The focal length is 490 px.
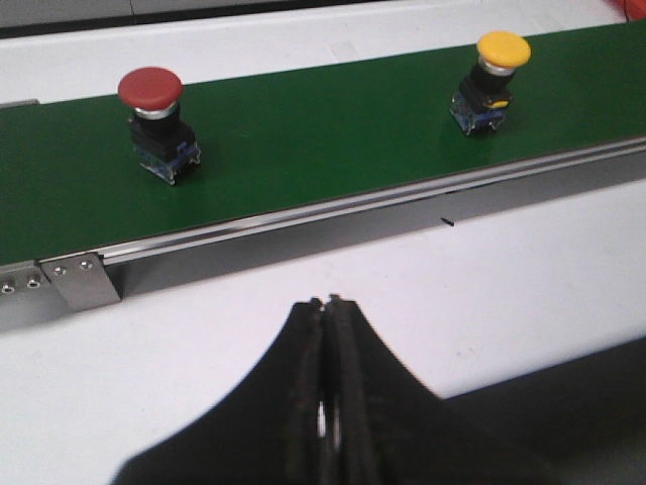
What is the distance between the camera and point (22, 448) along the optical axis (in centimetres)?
31.1

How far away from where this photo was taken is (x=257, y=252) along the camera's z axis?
40.7 cm

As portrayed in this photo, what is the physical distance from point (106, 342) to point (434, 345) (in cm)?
23.8

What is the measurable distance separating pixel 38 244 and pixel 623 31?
0.562 metres

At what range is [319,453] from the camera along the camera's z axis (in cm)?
8.7

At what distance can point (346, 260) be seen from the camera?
1.339 ft

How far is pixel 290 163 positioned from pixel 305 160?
12mm

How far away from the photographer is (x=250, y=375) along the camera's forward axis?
0.082m

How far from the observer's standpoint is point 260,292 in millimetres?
385

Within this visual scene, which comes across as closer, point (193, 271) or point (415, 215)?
point (193, 271)

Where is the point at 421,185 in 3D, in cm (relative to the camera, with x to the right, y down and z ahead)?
(7.4, -2.6, 37.4)

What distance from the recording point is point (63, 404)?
328mm

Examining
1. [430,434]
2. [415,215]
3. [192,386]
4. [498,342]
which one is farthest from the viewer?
[415,215]

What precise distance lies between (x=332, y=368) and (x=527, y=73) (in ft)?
1.425

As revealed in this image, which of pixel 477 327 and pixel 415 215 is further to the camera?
pixel 415 215

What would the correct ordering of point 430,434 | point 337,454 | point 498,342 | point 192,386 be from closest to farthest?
point 430,434, point 337,454, point 192,386, point 498,342

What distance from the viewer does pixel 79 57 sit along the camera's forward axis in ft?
1.740

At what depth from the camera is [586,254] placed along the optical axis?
0.428 meters

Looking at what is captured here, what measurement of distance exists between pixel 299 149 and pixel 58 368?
0.752 ft

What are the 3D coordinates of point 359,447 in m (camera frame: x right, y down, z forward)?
(0.005, 0.030, 0.067)

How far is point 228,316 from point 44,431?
134mm

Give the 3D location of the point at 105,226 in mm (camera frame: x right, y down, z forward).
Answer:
(-144, 4, 328)

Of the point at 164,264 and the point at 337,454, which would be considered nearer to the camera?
the point at 337,454
